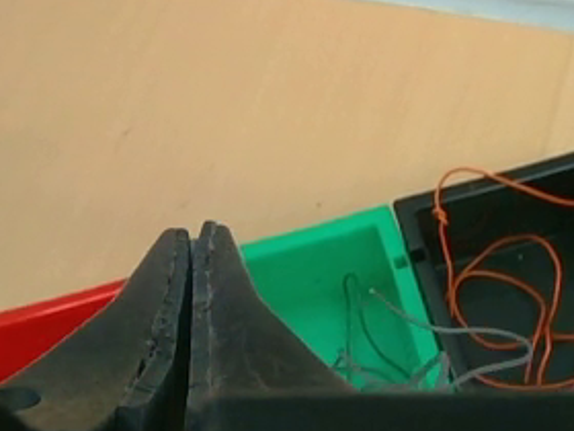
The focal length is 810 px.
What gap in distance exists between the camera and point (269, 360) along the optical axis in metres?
0.09

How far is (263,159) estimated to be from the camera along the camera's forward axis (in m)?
0.55

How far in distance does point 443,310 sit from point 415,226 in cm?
4.7

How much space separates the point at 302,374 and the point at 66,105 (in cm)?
56.1

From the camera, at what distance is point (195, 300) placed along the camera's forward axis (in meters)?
0.11

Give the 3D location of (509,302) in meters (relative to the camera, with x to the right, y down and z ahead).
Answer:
(0.124, 0.048, 0.473)

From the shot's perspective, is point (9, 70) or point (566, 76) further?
point (9, 70)

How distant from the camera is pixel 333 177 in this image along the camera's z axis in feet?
1.76

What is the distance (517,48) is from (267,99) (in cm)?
17.5

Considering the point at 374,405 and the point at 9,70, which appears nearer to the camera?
the point at 374,405

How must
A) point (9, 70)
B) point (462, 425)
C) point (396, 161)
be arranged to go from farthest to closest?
point (9, 70)
point (396, 161)
point (462, 425)

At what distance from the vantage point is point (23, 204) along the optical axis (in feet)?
1.88

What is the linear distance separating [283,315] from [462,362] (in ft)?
0.43

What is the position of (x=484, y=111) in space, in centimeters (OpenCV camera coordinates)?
(12.9, -6.9, 53.8)

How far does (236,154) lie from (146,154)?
6.7 centimetres

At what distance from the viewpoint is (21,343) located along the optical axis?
449 mm

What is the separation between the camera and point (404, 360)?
18.37 inches

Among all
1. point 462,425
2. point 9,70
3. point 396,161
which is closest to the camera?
point 462,425

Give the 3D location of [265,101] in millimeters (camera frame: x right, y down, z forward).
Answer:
(-16, -81, 574)

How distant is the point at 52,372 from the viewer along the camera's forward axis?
0.271 ft

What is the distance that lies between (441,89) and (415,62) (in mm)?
29

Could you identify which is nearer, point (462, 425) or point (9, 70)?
point (462, 425)

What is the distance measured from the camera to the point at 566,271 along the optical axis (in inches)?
18.63
